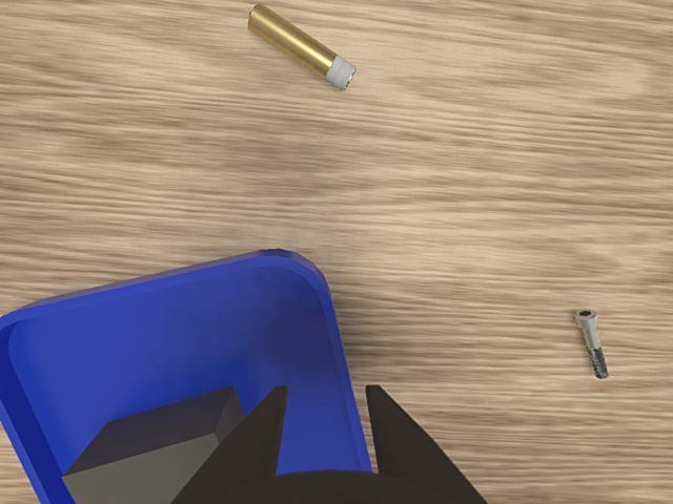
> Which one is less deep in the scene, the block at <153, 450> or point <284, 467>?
the block at <153, 450>
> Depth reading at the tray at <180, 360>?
6.9 inches
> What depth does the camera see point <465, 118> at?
6.3 inches
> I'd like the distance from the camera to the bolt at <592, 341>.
7.0 inches
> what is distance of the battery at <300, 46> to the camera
5.6 inches
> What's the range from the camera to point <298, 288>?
6.7 inches
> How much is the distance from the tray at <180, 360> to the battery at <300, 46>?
5.8 inches
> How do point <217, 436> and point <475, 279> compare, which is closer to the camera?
point <217, 436>
